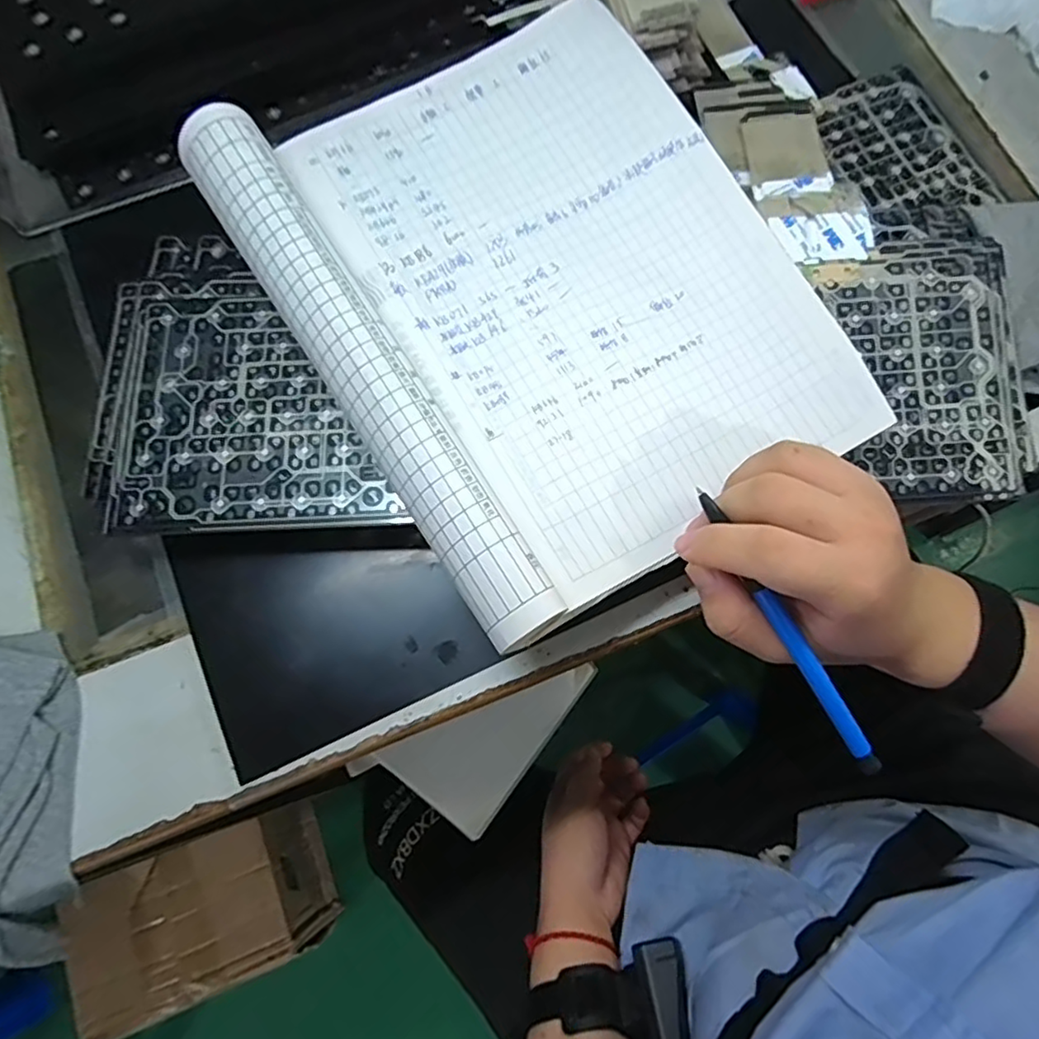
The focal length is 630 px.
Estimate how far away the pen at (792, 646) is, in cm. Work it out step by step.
Opposite edges: (699, 490), (877, 774)
Physical size parallel to the image plane ≈ 14.0 cm
Size in the image = √((877 − 699)² + (774 − 490)²) = 335 px
Depth = focal length × physical size / size in the image = 630 × 14.0 / 335 = 26.3 cm
